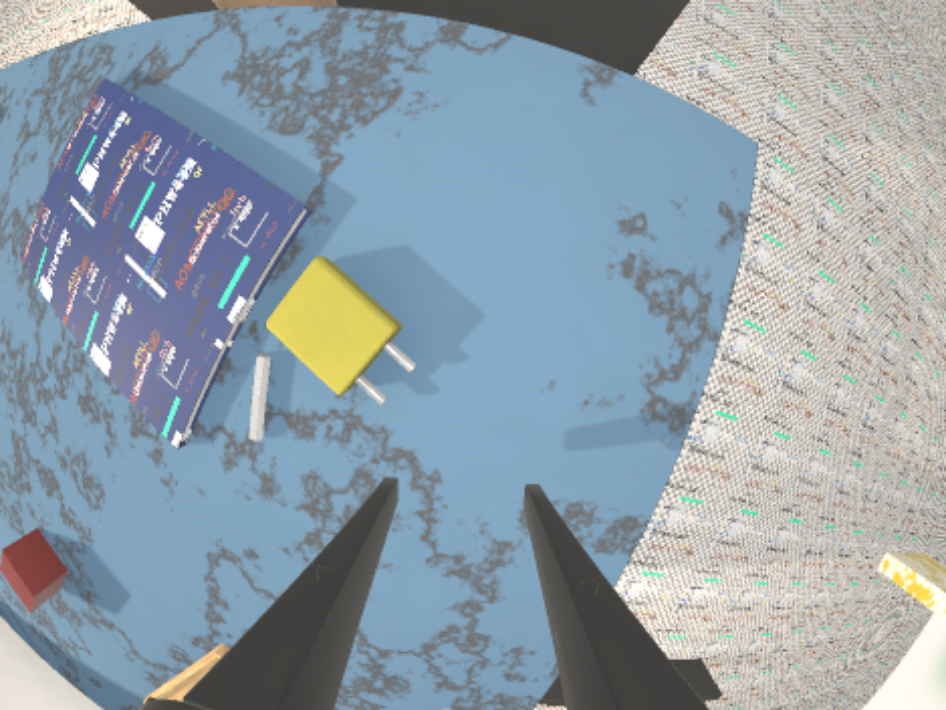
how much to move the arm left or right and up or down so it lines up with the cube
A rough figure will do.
366 mm left, 124 mm down
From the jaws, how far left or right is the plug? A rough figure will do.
51 mm left
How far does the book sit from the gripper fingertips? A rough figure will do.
188 mm
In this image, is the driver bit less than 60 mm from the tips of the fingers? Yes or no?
No
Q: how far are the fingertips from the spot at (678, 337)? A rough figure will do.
122 mm
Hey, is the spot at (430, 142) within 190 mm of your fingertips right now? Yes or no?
Yes
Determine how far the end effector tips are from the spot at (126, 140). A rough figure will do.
263 mm
